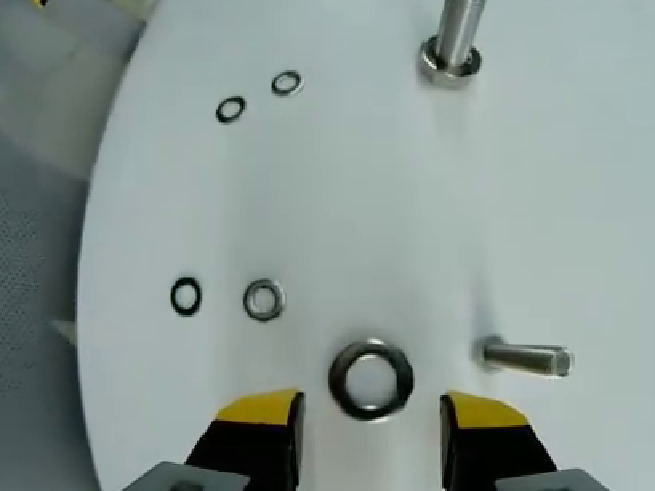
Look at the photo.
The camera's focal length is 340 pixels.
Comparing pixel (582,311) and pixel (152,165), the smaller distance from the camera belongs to pixel (582,311).
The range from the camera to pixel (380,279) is 144 mm.
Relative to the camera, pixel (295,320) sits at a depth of 143 mm.
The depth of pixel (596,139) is 151 mm.
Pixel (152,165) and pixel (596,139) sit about 264 mm from each other.
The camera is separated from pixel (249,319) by 145 mm.
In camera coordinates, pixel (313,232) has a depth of 153 mm.
